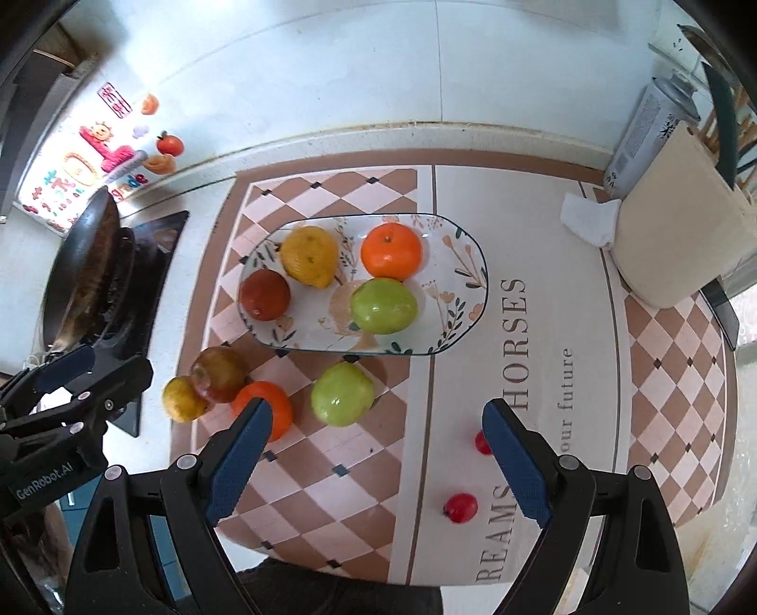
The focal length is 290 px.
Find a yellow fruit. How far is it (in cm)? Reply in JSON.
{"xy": [308, 250], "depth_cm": 27.2}
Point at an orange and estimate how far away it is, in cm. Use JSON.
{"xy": [390, 250], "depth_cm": 27.0}
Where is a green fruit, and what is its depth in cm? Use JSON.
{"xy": [382, 306], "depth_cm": 25.5}
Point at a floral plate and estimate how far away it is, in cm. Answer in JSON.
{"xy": [450, 283], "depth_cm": 29.8}
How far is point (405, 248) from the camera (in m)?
0.27
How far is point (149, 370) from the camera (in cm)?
11.9
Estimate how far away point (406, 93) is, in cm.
28.7
